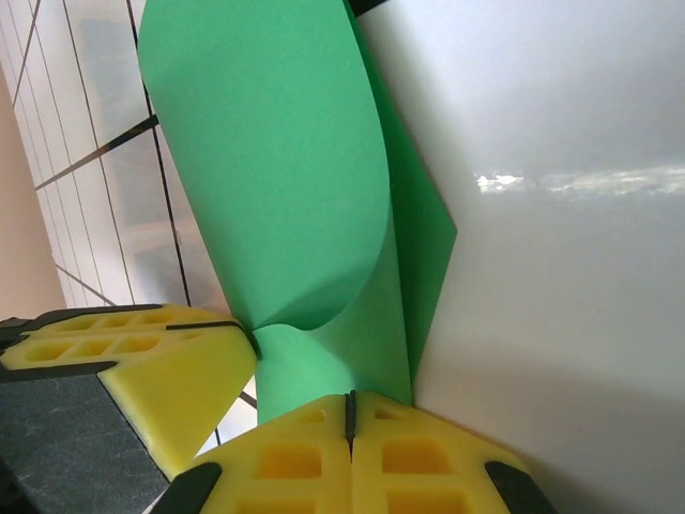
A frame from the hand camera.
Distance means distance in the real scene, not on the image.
### how far away is point (461, 408) from point (158, 389)
around 7.5 centimeters

### In this picture, how far from the camera is point (318, 44)?
around 7.7 centimeters

### How far is point (318, 44) to point (445, 414)?
around 7.2 centimeters

### How far does point (445, 414) lie from the point of view of this shot?
around 7.7 centimeters

